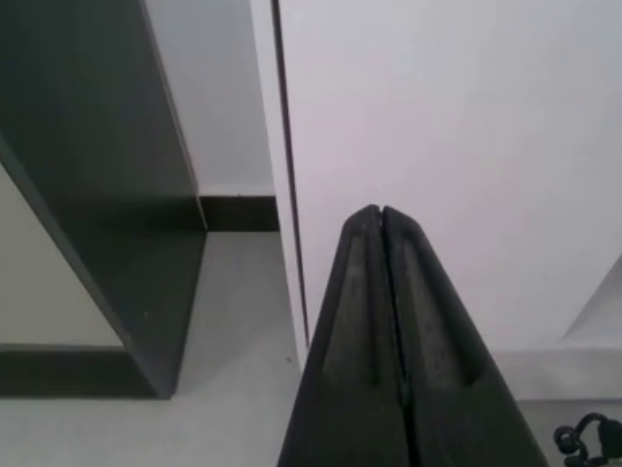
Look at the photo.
What's the distance to the point at (60, 430) from the camera position? (in inches)
Answer: 25.8 in
What's the distance to the pale floor seen at (227, 433) from the camera position? (in inches)
Answer: 25.3 in
What's the distance to the point at (167, 255) from the camera position? (in inches)
Answer: 26.3 in
What's the distance to the point at (193, 180) from the camera position? (in inches)
Answer: 30.3 in
